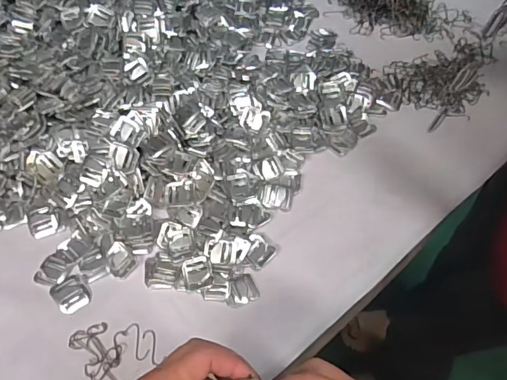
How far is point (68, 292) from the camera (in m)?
0.45
